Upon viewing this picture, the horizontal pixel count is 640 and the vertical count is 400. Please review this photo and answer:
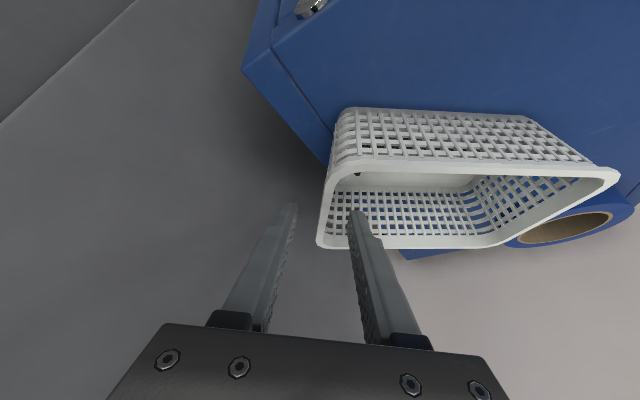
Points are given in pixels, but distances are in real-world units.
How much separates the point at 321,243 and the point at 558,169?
0.143 meters

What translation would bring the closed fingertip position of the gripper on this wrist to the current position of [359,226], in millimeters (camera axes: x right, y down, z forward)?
(22, 4, -27)

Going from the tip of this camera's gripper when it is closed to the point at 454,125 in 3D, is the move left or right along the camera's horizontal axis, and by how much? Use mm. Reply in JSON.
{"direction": "right", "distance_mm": 79}

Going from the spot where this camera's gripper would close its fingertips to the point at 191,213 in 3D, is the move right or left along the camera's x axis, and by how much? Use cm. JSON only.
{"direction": "left", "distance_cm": 9.6}

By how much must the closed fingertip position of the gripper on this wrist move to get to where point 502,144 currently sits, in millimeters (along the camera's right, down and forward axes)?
(101, -44, -37)

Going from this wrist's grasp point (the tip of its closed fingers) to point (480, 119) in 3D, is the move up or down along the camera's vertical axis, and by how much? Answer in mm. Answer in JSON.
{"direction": "up", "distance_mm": 64}

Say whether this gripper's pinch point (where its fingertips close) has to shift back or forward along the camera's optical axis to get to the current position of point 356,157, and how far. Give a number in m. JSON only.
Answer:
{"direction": "back", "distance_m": 0.055}

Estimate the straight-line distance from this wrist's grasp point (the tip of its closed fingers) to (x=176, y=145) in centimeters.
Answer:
12.4

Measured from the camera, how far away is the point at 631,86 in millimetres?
144

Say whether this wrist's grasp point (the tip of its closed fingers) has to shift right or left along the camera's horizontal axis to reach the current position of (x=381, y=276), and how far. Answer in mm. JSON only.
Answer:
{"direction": "right", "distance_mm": 24}

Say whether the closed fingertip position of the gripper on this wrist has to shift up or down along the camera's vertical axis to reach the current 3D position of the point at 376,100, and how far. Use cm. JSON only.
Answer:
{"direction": "up", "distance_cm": 7.5}

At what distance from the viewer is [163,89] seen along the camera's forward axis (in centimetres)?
18.2

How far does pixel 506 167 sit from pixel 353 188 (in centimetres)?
11.8

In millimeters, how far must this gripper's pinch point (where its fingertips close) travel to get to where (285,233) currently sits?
49

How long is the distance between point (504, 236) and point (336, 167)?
17.0 cm

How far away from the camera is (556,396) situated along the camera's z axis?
275 millimetres

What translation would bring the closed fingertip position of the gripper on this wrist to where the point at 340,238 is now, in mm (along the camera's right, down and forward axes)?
(15, 20, 24)

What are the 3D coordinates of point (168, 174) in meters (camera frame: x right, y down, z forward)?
(-0.107, -0.018, 0.164)

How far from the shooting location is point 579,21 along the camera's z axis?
0.113 m

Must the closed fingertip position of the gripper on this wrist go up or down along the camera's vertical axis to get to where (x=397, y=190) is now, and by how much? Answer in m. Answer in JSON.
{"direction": "up", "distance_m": 0.021}
